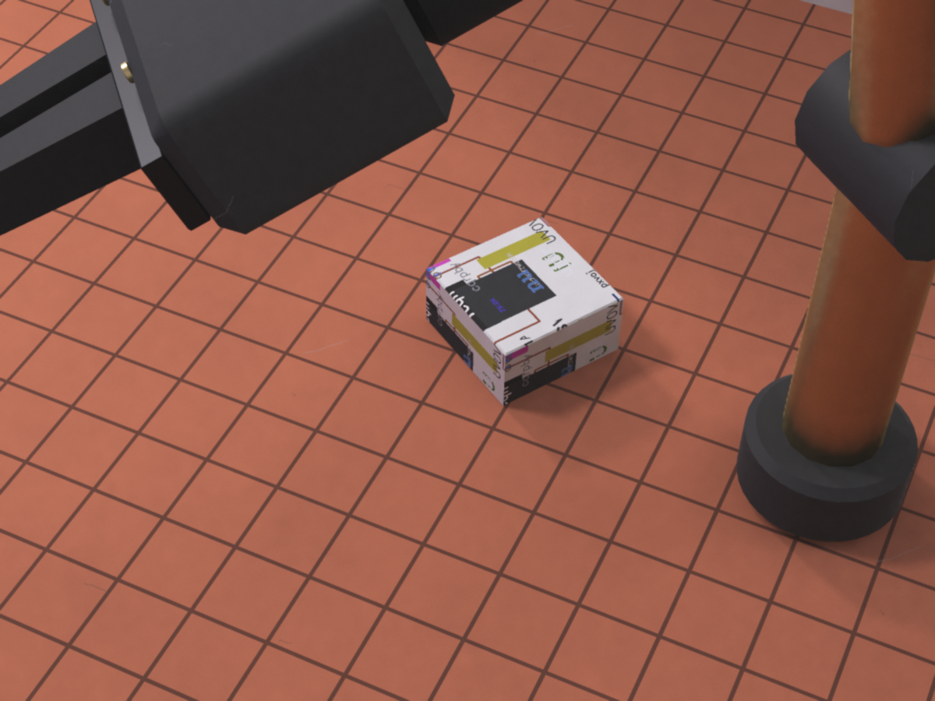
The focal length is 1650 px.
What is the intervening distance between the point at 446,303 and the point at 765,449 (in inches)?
6.36

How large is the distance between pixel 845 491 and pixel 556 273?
0.551 feet

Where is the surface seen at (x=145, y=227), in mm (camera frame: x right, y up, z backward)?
(-160, 62, -824)

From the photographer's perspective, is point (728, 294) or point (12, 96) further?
point (728, 294)

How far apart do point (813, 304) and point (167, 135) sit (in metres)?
0.347

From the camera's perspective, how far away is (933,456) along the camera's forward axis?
72.9 centimetres

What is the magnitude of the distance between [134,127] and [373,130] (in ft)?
0.175

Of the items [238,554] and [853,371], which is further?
[238,554]

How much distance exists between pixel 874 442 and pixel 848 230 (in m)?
0.117

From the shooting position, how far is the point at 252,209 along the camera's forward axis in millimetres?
371

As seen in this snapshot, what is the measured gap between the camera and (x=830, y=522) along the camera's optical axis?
683 millimetres

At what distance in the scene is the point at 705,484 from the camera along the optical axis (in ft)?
2.354

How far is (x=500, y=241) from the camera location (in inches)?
30.30

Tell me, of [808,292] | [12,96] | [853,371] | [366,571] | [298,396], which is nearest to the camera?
[12,96]

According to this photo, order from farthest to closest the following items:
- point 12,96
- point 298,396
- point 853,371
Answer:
point 298,396 > point 853,371 > point 12,96

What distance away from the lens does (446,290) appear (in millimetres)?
748

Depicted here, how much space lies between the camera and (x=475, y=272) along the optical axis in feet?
2.478

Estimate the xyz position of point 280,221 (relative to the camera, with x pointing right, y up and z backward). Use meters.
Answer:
(-0.094, 0.065, -0.828)

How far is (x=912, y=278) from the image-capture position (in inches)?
23.70

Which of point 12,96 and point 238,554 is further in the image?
point 238,554

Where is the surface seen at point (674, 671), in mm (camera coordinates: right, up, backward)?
(82, -127, -654)

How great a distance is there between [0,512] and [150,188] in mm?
211

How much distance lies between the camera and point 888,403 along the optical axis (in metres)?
0.658
